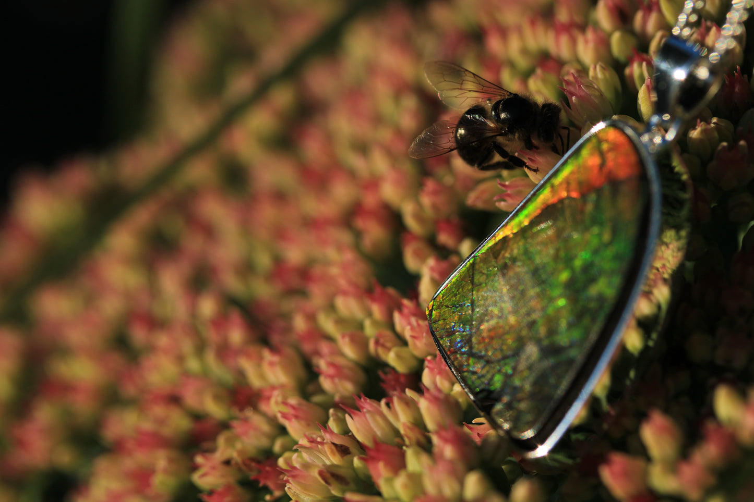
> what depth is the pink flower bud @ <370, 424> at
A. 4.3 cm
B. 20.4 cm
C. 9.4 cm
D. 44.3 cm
C
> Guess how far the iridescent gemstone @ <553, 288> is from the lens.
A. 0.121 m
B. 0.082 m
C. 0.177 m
B
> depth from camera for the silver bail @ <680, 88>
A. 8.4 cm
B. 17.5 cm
A
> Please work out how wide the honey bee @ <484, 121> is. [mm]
9 mm
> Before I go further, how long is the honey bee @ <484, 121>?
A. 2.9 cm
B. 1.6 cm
B
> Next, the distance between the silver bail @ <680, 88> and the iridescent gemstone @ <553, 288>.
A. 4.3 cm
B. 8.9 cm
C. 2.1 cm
C
